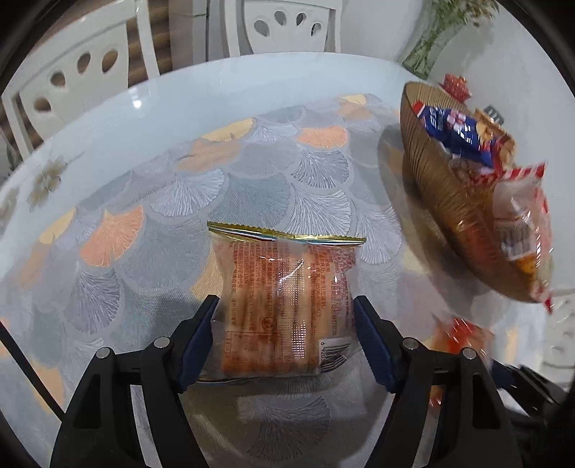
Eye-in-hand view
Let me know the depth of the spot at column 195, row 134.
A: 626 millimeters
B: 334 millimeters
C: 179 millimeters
C
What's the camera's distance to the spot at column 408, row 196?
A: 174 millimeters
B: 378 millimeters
A
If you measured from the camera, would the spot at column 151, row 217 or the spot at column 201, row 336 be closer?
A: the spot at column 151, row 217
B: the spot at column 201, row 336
B
